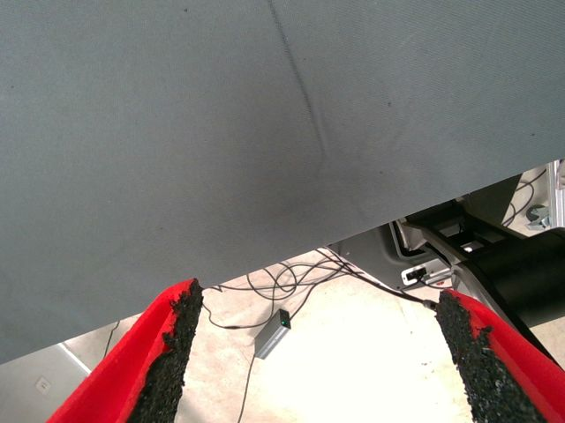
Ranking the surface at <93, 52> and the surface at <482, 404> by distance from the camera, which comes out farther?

surface at <93, 52>

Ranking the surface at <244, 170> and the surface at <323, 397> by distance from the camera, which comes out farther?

surface at <323, 397>

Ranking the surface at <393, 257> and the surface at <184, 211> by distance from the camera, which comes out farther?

surface at <393, 257>

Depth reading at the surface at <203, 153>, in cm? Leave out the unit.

21.6

